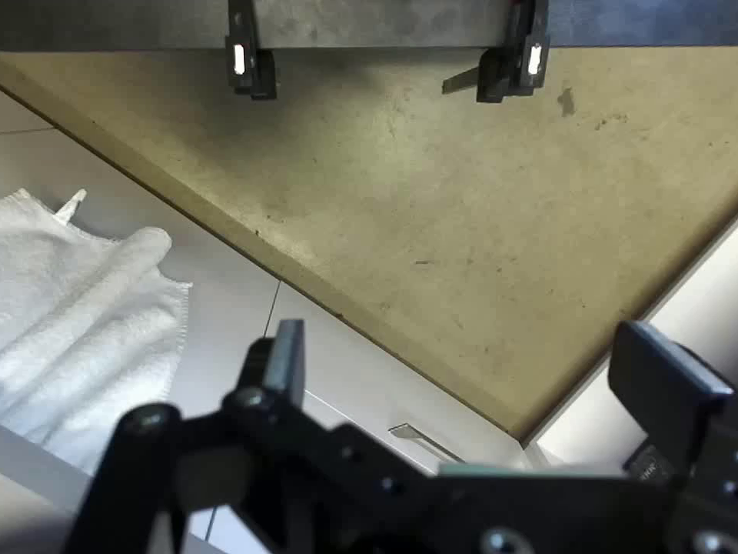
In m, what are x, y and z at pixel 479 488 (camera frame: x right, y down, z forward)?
(0.018, 0.035, 0.094)

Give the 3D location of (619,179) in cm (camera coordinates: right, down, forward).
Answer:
(57.0, -22.1, 130.6)

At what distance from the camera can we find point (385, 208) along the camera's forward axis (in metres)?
1.31

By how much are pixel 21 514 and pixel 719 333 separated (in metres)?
1.35

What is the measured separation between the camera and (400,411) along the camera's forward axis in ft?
3.45

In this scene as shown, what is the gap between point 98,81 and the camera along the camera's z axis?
1207 millimetres

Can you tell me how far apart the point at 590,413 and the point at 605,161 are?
577 millimetres

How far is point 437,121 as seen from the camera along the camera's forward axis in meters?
1.25

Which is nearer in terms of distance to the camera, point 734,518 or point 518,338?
point 734,518

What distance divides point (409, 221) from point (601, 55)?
0.54 meters

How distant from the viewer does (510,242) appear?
134.5 centimetres

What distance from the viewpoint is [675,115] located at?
1.27 metres

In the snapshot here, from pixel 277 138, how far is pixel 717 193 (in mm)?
1010

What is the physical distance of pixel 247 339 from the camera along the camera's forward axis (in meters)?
0.88

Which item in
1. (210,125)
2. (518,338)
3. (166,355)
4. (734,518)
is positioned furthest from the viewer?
(518,338)

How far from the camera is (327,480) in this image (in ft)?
0.29

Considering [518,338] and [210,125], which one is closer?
[210,125]

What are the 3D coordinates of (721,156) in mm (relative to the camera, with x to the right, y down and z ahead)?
(789, -270, 1298)

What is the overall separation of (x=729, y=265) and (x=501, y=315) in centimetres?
48.8

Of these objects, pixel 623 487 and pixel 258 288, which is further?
pixel 258 288

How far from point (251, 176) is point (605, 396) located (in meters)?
0.95

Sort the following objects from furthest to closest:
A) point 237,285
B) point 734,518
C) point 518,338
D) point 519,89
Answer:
point 518,338
point 237,285
point 519,89
point 734,518

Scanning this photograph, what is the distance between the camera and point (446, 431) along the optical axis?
1.12 metres
